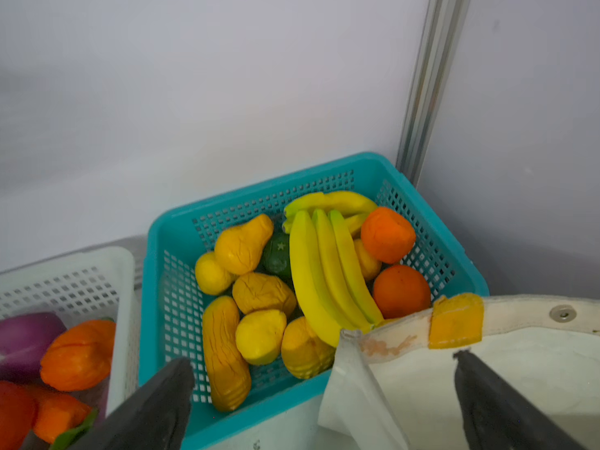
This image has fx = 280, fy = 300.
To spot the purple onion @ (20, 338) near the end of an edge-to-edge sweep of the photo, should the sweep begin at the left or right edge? Right.
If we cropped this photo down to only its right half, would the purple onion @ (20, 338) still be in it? No.
